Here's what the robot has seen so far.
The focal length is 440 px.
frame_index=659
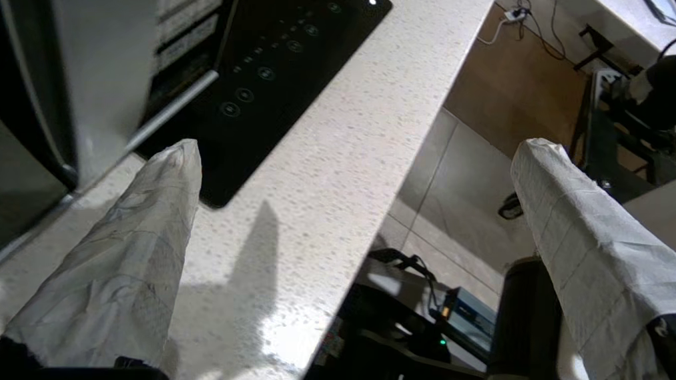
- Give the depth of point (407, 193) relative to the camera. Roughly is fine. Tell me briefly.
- It's roughly 145 cm from the lens.
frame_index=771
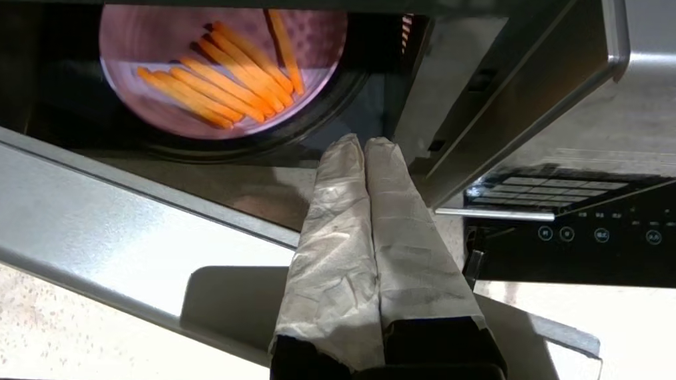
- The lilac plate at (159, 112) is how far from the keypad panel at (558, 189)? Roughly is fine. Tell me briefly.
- Around 30 cm.
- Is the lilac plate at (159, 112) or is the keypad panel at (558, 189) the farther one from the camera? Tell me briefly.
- the lilac plate
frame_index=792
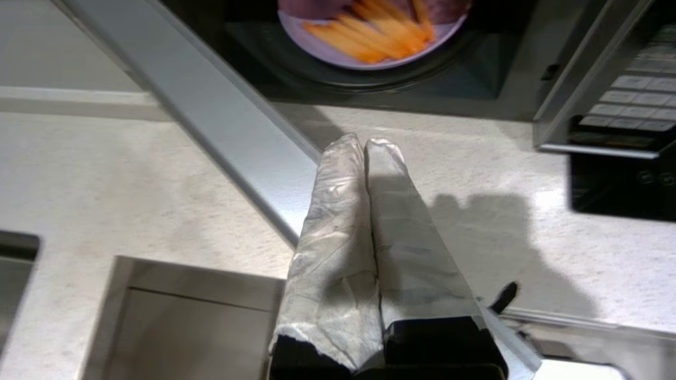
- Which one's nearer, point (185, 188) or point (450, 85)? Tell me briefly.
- The closer one is point (450, 85).
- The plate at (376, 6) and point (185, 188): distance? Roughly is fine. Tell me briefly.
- Around 30 cm, point to point.
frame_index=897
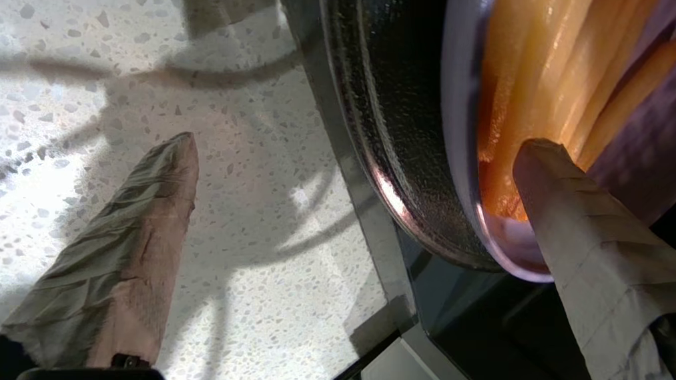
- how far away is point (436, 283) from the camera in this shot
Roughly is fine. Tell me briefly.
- Roughly 21 cm from the viewpoint.
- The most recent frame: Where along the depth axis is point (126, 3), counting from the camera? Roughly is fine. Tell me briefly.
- Roughly 14 cm from the viewpoint.
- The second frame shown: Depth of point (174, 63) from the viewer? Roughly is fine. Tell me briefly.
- Around 37 cm.
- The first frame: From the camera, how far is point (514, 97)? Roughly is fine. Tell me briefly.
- 193 cm.
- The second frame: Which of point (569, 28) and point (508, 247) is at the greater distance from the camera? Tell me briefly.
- Point (508, 247) is farther.
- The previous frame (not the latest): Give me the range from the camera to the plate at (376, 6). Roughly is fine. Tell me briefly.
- It's about 46 cm away.
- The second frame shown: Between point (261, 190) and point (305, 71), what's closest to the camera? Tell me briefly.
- That would be point (305, 71).
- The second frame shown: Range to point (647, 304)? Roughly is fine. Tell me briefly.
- It's 39 cm away.
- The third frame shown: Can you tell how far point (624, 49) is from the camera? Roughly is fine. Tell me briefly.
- That's 29 cm.
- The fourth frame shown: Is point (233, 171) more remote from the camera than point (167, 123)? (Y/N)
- Y
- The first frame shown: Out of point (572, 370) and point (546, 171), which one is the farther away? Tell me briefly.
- I think point (572, 370).
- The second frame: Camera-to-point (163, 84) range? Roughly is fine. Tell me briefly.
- It's 36 cm away.
